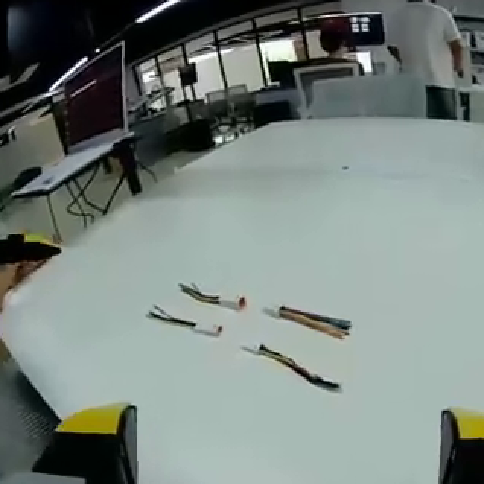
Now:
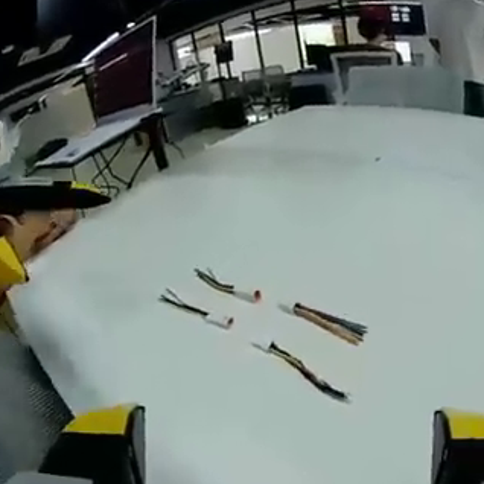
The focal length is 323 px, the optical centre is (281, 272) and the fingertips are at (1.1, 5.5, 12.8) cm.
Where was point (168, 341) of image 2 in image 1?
[159, 354]
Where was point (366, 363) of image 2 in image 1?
[355, 355]
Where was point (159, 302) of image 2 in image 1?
[147, 318]
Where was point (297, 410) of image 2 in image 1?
[290, 406]
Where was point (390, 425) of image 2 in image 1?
[385, 410]
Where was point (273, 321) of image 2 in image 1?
[260, 326]
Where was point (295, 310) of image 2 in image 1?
[281, 313]
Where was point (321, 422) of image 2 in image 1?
[315, 415]
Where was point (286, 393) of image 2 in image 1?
[279, 391]
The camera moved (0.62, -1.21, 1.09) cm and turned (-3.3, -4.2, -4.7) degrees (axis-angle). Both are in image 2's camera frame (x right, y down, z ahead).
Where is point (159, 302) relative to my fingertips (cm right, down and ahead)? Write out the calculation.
In image 1: (147, 318)
Lens distortion: too large to triangulate
Depth ≈ 32.6 cm
Right of the camera ≈ -13.1 cm
Down from the camera ≈ 3.2 cm
From the fingertips = (right, down, depth) - fingertips = (-13.1, 3.2, 32.6) - (1.1, 5.5, 12.8) = (-14.2, -2.3, 19.8) cm
Would the fingertips close on that exact spot? no
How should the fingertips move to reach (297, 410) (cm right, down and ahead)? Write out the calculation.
In image 1: (290, 406)
Lens distortion: small
Corrected for the turn = (290, 406) rotated by (3.3, 4.2, 4.7) degrees = (303, 386)
Disparity in y = 386 - 410 = -24 px
Pixels from centre = 386 - 272 = 114 px
Depth = (focal length × move down - pixels from centre × move ahead) / disparity = (323 × (-1.21) - 114 × 1.09) / (-24) = (-390.83 - 124.26) / (-24) = -515.09 / (-24) = 21.5 cm
Right of the camera ≈ 1.1 cm
Down from the camera ≈ 9.9 cm
From the fingertips = (right, down, depth) - fingertips = (1.1, 9.9, 21.5) - (1.1, 5.5, 12.8) = (0.0, 4.4, 8.7) cm
Would the fingertips close on that exact spot? no
